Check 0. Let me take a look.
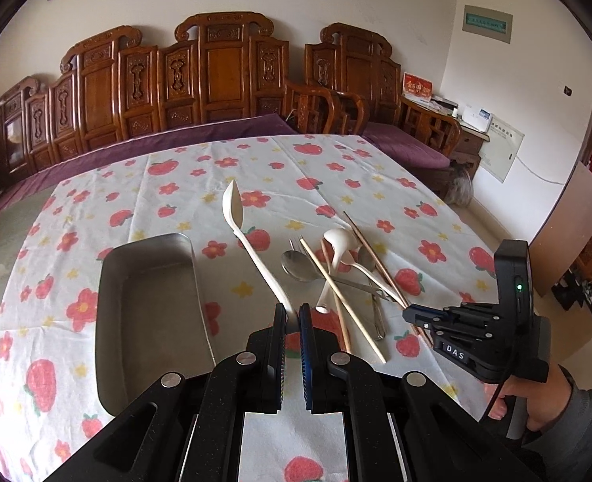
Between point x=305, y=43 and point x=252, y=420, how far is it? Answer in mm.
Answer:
The estimated distance from point x=305, y=43 to point x=252, y=420 is 1554mm.
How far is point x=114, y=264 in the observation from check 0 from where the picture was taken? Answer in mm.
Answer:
The image puts point x=114, y=264 in the observation from check 0 at a depth of 247mm.
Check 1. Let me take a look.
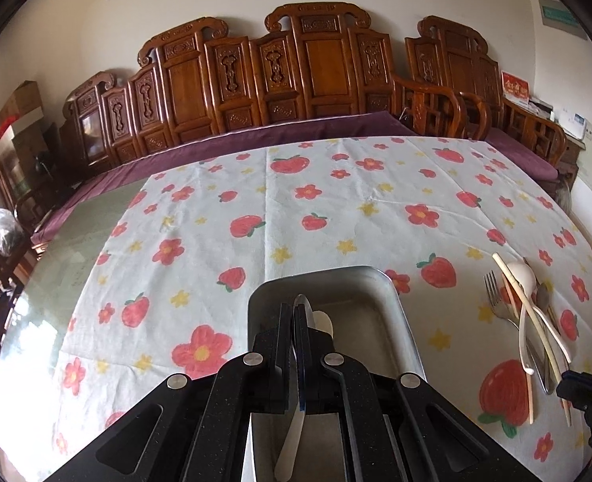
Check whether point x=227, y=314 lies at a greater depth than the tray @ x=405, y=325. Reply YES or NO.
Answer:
YES
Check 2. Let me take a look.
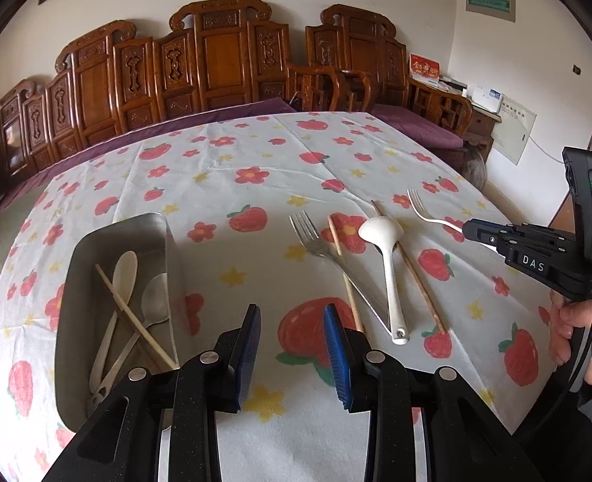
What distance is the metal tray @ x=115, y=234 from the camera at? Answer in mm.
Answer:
The depth at the metal tray @ x=115, y=234 is 215mm.
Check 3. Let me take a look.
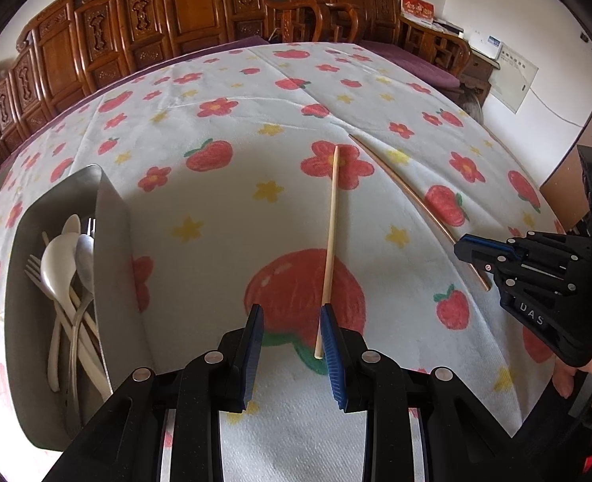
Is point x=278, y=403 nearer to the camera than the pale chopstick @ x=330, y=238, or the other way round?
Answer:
Depth-wise, of the pale chopstick @ x=330, y=238 and point x=278, y=403, the nearer is point x=278, y=403.
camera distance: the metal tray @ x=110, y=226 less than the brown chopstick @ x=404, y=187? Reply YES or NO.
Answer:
YES
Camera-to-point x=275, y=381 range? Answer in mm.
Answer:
Seen from the camera, point x=275, y=381 lies at a depth of 127mm.
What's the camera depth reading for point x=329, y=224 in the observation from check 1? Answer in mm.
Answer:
From the look of it, point x=329, y=224 in the observation from check 1 is 334mm from the camera.
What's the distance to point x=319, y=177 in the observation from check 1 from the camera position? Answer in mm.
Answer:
The distance from the camera to point x=319, y=177 in the observation from check 1 is 429mm.
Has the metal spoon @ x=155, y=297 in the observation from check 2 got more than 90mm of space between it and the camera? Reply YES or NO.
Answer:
YES
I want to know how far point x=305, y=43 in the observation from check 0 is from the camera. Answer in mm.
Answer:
From the lens, point x=305, y=43 in the observation from check 0 is about 1051mm away.
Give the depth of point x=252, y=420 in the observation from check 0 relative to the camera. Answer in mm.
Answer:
The estimated depth of point x=252, y=420 in the observation from check 0 from the camera is 183mm.
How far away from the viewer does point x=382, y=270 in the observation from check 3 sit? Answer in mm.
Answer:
From where the picture was taken, point x=382, y=270 in the observation from check 3 is about 167mm away.
